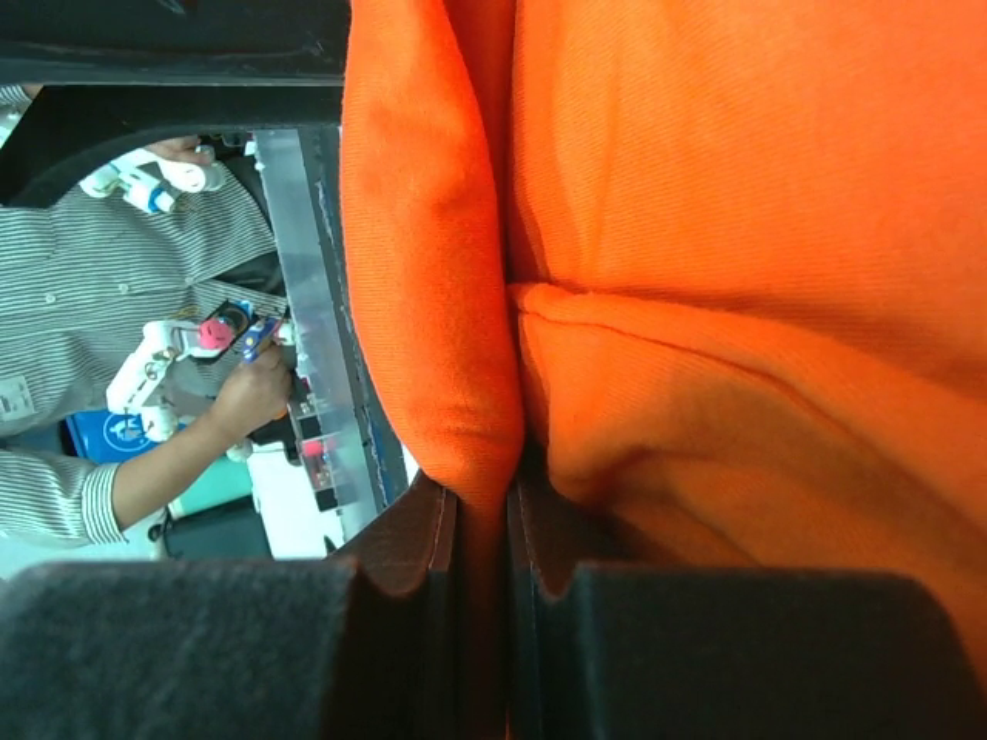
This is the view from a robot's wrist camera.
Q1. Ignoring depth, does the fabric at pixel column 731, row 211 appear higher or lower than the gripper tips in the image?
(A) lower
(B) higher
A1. B

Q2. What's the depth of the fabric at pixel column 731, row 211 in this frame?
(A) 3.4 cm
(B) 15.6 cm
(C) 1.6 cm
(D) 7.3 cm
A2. D

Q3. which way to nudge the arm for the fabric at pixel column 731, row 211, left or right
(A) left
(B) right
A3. B

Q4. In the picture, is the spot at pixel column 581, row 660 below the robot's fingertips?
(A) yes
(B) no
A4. A

